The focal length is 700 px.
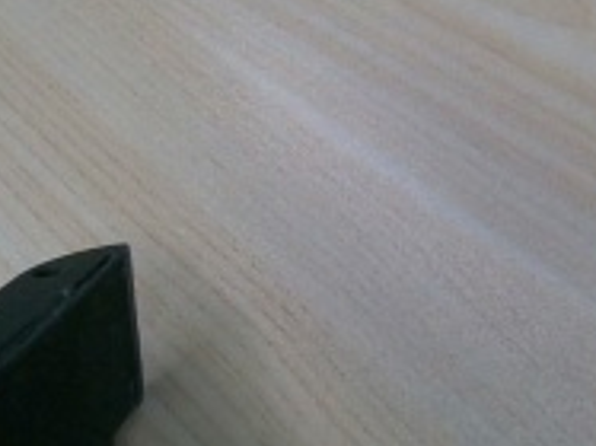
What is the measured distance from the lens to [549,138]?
112 mm

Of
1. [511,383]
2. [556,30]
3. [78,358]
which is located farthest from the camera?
[556,30]

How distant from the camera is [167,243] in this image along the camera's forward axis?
0.113m

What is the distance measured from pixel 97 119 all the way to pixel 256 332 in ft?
0.161

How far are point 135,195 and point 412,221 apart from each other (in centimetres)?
4.5

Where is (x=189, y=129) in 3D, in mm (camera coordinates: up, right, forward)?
(16, -18, 122)

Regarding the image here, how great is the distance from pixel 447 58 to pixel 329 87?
0.072 feet

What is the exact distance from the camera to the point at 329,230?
0.361 feet

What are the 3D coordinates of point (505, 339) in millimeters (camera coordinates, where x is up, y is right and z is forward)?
(-17, 30, 98)

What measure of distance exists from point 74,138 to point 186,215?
26 mm

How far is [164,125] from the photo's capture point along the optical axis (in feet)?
0.404

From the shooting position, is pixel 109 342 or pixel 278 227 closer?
pixel 109 342

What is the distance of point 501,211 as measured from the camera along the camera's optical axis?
108 mm

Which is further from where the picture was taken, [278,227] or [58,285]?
[278,227]

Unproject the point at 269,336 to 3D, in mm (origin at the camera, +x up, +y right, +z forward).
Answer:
(-17, -4, 104)

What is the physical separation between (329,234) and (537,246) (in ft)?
0.107

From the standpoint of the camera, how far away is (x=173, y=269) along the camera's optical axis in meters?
0.111

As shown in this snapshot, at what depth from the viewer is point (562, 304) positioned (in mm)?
100

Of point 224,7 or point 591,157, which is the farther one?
point 224,7

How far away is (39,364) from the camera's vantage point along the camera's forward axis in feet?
0.215

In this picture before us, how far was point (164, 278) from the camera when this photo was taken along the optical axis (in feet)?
0.361

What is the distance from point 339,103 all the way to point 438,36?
2.3 cm

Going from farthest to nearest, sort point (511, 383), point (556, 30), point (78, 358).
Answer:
point (556, 30)
point (511, 383)
point (78, 358)
